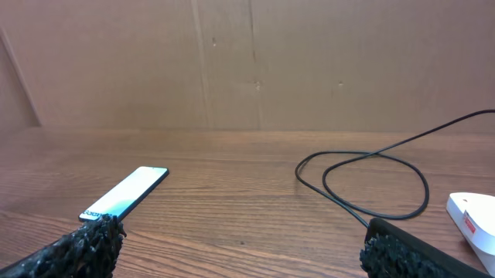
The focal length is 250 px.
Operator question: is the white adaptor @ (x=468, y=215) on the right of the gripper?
Yes
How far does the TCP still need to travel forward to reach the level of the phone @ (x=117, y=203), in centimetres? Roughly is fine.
The fingertips would come level with the phone @ (x=117, y=203) after a forward move of 26 cm.
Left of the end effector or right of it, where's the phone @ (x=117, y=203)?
To bring the tool in line with the phone @ (x=117, y=203), nudge it left.
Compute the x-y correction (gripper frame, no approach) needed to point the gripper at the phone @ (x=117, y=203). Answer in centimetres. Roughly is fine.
To center the phone @ (x=117, y=203) on the tool axis, the gripper moves 22 cm to the left and 20 cm down.
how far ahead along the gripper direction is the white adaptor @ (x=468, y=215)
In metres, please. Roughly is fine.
Moving straight along its axis, the tool tip reaches the level of the white adaptor @ (x=468, y=215) after 0.14 m.
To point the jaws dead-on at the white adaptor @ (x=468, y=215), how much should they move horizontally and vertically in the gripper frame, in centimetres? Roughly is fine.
To center the white adaptor @ (x=468, y=215) on the tool axis, the gripper moves 24 cm to the right and 12 cm down.
